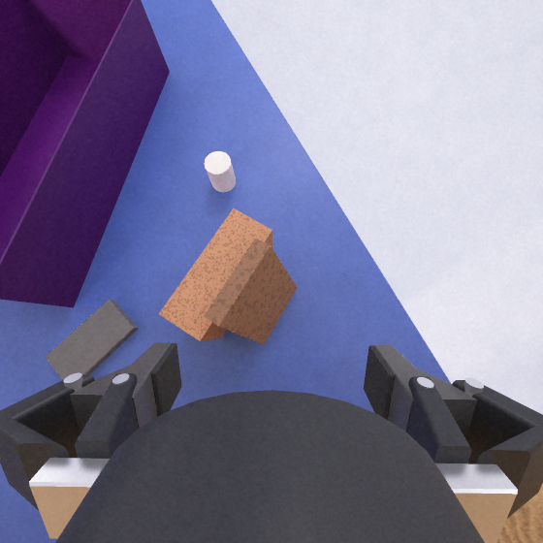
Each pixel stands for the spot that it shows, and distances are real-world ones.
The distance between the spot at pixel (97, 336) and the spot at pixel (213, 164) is 21.4 cm.
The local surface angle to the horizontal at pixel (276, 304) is 69°.
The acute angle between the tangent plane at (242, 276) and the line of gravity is 70°.
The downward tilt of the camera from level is 76°.
